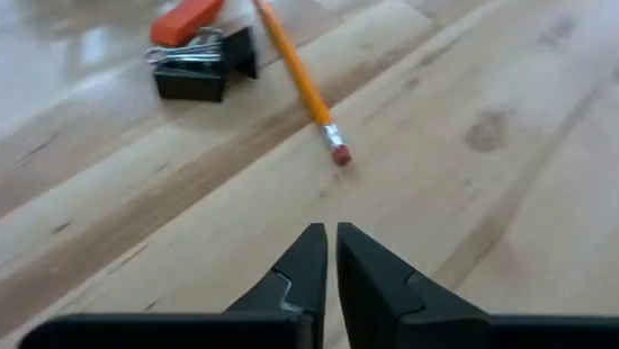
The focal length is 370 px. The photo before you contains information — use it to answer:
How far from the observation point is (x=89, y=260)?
0.413 feet

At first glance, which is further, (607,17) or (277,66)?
(607,17)

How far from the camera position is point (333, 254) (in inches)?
5.37

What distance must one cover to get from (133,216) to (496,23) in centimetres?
23.9

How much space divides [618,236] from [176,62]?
0.21 m

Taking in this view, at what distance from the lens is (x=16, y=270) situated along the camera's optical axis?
0.12 m

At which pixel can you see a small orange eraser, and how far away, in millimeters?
(186, 15), 193 millimeters

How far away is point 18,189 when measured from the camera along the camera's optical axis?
137 millimetres

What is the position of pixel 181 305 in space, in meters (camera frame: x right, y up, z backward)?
(-0.043, -0.045, -0.122)

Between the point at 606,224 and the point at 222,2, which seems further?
the point at 222,2

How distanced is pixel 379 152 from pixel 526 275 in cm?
7.4

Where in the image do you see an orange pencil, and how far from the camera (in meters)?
(293,69), 0.184 meters

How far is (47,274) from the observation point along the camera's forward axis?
0.12m

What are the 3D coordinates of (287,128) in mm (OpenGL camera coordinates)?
(-10, 21, -165)

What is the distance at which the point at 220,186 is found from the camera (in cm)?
14.7

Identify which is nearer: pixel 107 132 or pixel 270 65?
pixel 107 132

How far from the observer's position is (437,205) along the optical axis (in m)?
0.15

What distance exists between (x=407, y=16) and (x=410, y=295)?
0.660 feet

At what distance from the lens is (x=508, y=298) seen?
133mm
